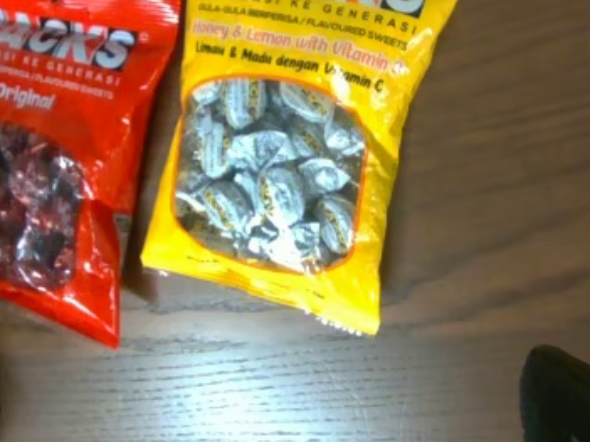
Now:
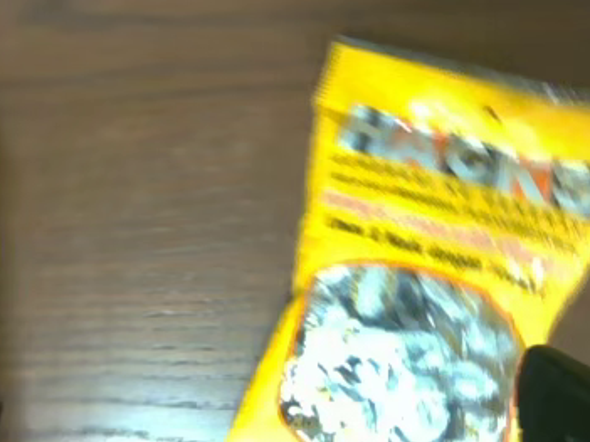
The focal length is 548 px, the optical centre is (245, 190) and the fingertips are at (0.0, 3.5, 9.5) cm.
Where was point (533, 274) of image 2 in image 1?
[366, 70]
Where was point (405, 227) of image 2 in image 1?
[258, 43]
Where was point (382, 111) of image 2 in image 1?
out of view
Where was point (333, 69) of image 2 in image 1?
out of view
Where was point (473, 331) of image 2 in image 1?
[323, 128]
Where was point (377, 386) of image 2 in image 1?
[247, 183]
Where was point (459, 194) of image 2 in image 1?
[302, 8]
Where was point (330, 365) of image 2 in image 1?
[211, 172]
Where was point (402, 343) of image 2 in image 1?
[262, 143]
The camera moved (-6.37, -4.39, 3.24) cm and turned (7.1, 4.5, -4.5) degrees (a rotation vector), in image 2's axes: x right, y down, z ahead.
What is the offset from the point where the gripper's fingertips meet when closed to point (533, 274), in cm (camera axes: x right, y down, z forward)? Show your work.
Same point in image 1: (366, 70)
Lens distortion: small
Corrected for the turn = (366, 70) rotated by (-7.1, -4.5, 4.5) degrees = (326, 149)
Parallax in x = 326 − 533 = -207 px
Pixels from centre = 326 − 245 = 81 px
Depth = (focal length × move right − pixels from centre × move ahead) / parallax = (548 × (-6.37) − 81 × 3.24) / (-207) = (-3490.76 − 262.44) / (-207) = -3753.2 / (-207) = 18.1 cm
Right of the camera = (x − centre x) × depth / focal length = (533 − 245) × 18.1 / 548 = 9.5 cm
Down from the camera = (y − centre y) × depth / focal length = (274 − 190) × 18.1 / 548 = 2.8 cm
From the fingertips = (right, down, depth) − fingertips = (9.5, 2.8, 18.1) − (0.0, 3.5, 9.5) = (9.5, -0.7, 8.6) cm
If I closed now, would that point be between the fingertips? no
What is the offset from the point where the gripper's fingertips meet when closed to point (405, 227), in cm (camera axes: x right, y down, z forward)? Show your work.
Same point in image 1: (258, 43)
Lens distortion: small
Corrected for the turn = (258, 43) rotated by (-7.1, -4.5, 4.5) degrees = (224, 113)
Parallax in x = 224 − 405 = -181 px
Pixels from centre = 224 − 245 = -21 px
Depth = (focal length × move right − pixels from centre × move ahead) / parallax = (548 × (-6.37) − (-21) × 3.24) / (-181) = (-3490.76 − (-68.04)) / (-181) = -3422.72 / (-181) = 18.9 cm
Right of the camera = (x − centre x) × depth / focal length = (405 − 245) × 18.9 / 548 = 5.5 cm
Down from the camera = (y − centre y) × depth / focal length = (227 − 190) × 18.9 / 548 = 1.3 cm
From the fingertips = (right, down, depth) − fingertips = (5.5, 1.3, 18.9) − (0.0, 3.5, 9.5) = (5.5, -2.2, 9.4) cm
If I closed now, would that point be between the fingertips? no
